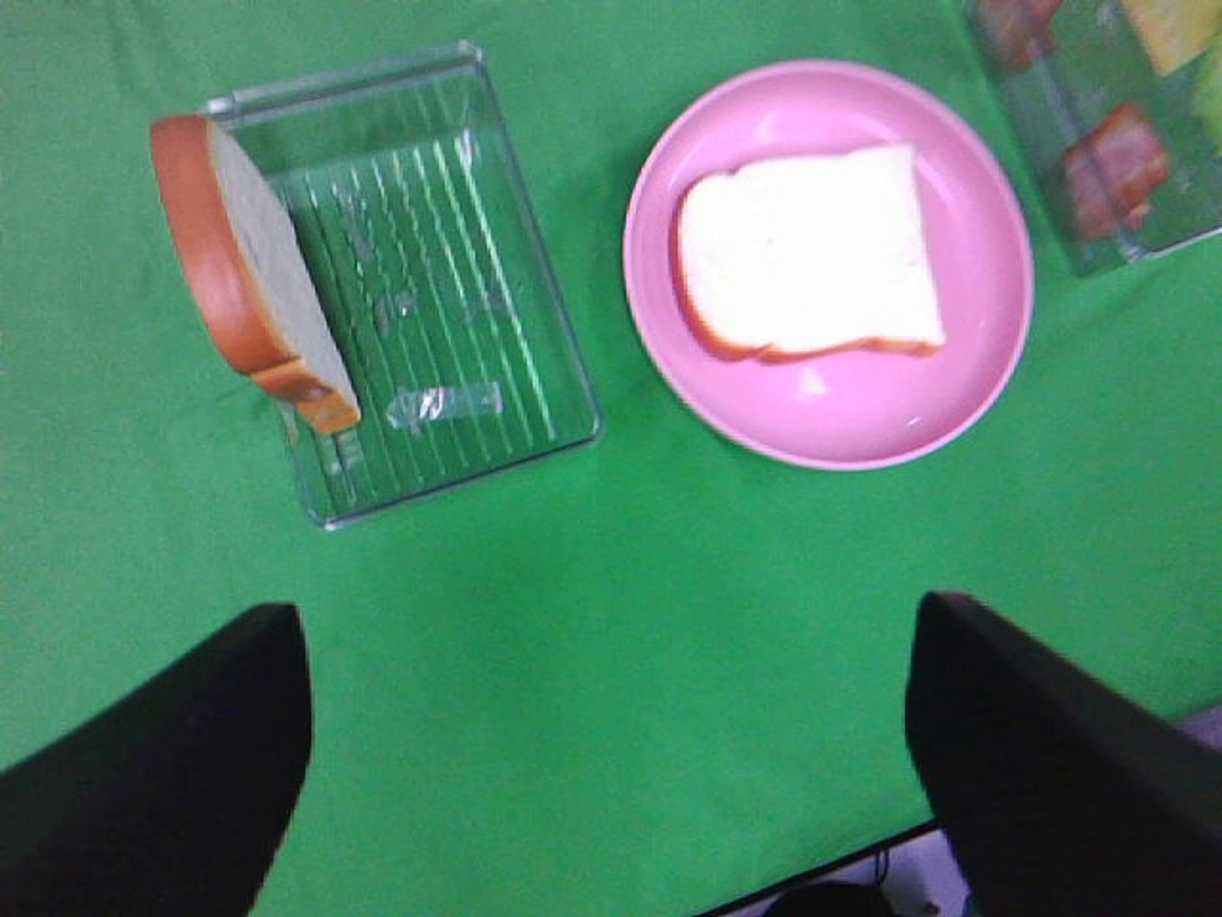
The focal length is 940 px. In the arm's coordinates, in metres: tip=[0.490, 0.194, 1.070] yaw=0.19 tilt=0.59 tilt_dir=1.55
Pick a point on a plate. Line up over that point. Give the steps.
Plate: pixel (854, 409)
Where the gripper would land: (489, 631)
Error right in the picture ~ 0.182 m
Error up in the picture ~ 0.114 m
Picture right, in the arm's axes = (cos(yaw), sin(yaw)) = (cos(0.19), sin(0.19)) = (0.982, 0.189)
Picture up, in the arm's axes = (-sin(yaw), cos(yaw)) = (-0.189, 0.982)
Move = error right * picture right + error up * picture up = 0.182 * (0.982, 0.189) + 0.114 * (-0.189, 0.982) = (0.157, 0.146) m
Target = tip + move = (0.490, 0.194) + (0.157, 0.146) = (0.647, 0.340) m
Length of the move = sqrt(0.157**2 + 0.146**2) = 0.214 m
Lined up to begin with (within 0.02 m)? 0.214 >= 0.02, so no
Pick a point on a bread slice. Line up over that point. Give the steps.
Bread slice: pixel (231, 228)
Where the gripper would land: (489, 631)
Error right in the picture ~ -0.099 m
Error up in the picture ~ 0.135 m
Picture right, in the arm's axes = (cos(yaw), sin(yaw)) = (cos(0.19), sin(0.19)) = (0.982, 0.189)
Picture up, in the arm's axes = (-sin(yaw), cos(yaw)) = (-0.189, 0.982)
Move = error right * picture right + error up * picture up = -0.099 * (0.982, 0.189) + 0.135 * (-0.189, 0.982) = (-0.123, 0.114) m
Target = tip + move = (0.490, 0.194) + (-0.123, 0.114) = (0.367, 0.308) m
Length of the move = sqrt((-0.123)**2 + 0.114**2) = 0.168 m
Lined up to begin with (within 0.02 m)? 0.168 >= 0.02, so no
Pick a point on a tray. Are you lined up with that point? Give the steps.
Tray: pixel (388, 161)
Where the gripper would land: (489, 631)
Error right in the picture ~ -0.060 m
Error up in the picture ~ 0.233 m
Picture right, in the arm's axes = (cos(yaw), sin(yaw)) = (cos(0.19), sin(0.19)) = (0.982, 0.189)
Picture up, in the arm's axes = (-sin(yaw), cos(yaw)) = (-0.189, 0.982)
Move = error right * picture right + error up * picture up = -0.060 * (0.982, 0.189) + 0.233 * (-0.189, 0.982) = (-0.103, 0.217) m
Target = tip + move = (0.490, 0.194) + (-0.103, 0.217) = (0.387, 0.411) m
Length of the move = sqrt((-0.103)**2 + 0.217**2) = 0.240 m
Lined up (within 0.02 m)? 0.240 >= 0.02, so no
